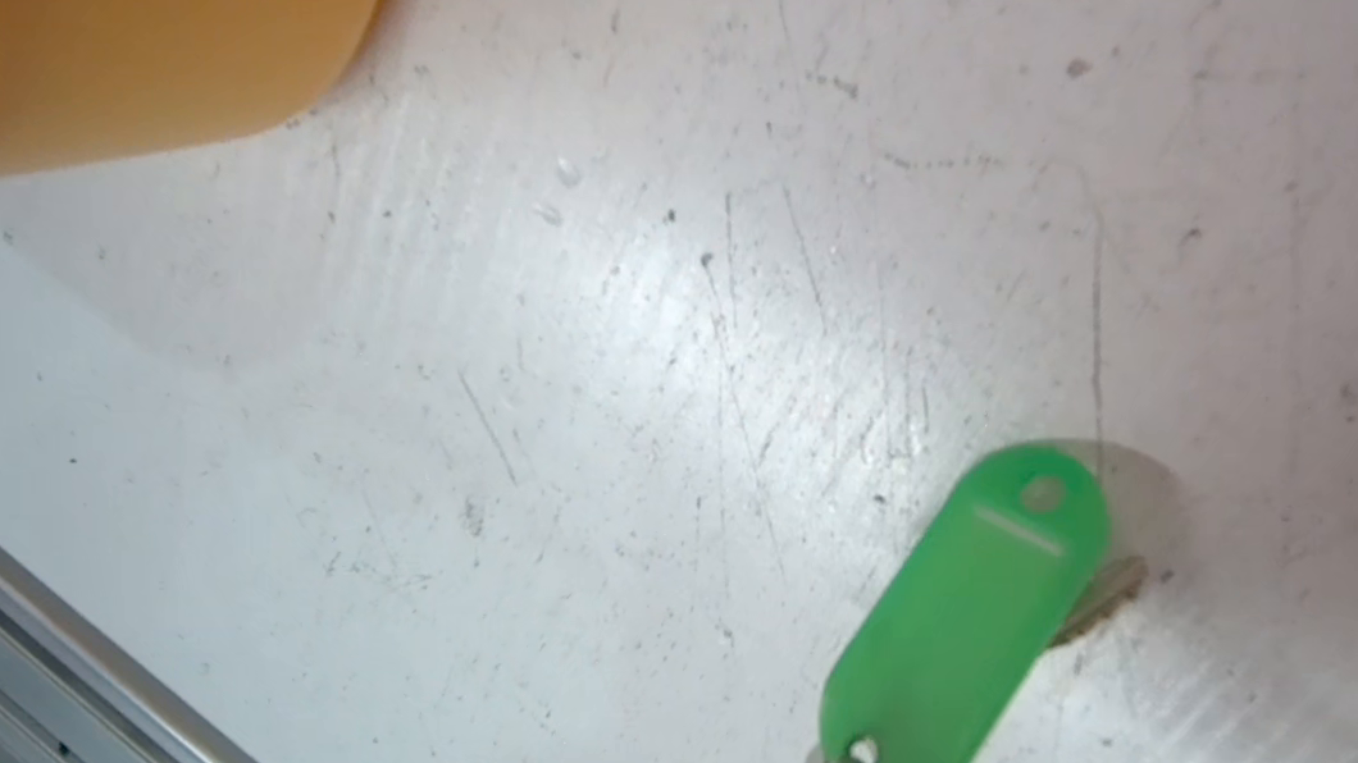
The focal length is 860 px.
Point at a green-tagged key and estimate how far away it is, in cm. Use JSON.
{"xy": [999, 569], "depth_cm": 11.3}
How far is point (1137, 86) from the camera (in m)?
0.10
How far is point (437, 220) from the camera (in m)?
0.14
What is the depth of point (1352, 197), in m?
0.10
